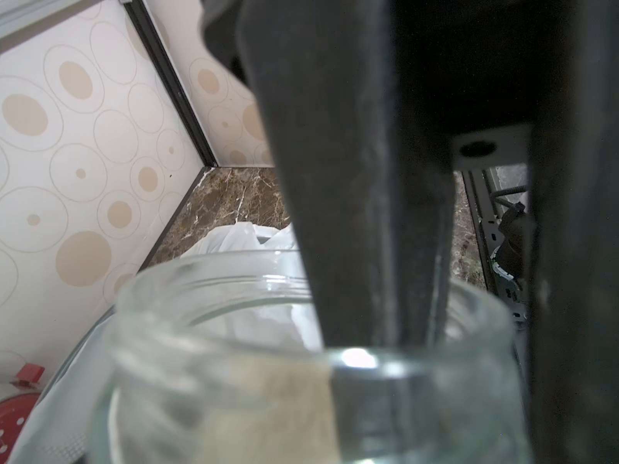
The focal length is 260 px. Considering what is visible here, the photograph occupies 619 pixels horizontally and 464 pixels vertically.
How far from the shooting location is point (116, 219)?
565 millimetres

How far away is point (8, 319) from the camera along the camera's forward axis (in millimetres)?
400

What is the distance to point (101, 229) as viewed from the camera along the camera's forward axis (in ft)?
1.758

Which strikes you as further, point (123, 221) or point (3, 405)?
point (123, 221)

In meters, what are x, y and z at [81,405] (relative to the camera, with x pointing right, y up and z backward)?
(-0.170, -0.121, -0.186)

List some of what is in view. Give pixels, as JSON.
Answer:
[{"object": "open jar", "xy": [212, 362]}, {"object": "glass jar", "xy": [294, 381]}]

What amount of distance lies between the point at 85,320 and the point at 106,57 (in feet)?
1.678

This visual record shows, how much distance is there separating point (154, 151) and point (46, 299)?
0.376m

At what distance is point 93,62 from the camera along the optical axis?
0.495 m

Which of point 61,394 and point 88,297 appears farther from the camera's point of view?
point 88,297

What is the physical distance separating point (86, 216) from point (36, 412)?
0.457 metres

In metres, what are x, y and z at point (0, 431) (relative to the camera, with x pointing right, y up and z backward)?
(-0.343, -0.207, -0.273)

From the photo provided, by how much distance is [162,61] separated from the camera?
0.624m

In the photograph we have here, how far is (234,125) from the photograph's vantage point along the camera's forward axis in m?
0.744

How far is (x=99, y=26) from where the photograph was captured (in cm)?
50.0

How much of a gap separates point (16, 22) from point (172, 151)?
0.356 meters

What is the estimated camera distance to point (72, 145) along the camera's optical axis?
471 millimetres

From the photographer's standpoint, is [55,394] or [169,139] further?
[169,139]
